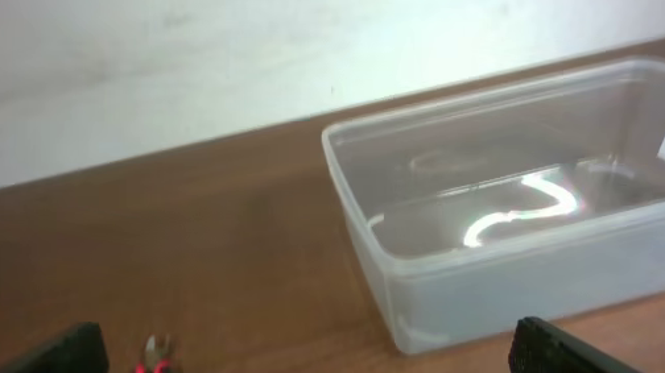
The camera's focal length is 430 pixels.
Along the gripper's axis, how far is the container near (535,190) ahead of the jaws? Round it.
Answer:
About 31cm
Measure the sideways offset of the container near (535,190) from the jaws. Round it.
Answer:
22cm right
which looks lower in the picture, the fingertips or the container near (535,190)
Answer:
The fingertips
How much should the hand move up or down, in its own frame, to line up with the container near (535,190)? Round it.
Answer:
11cm down
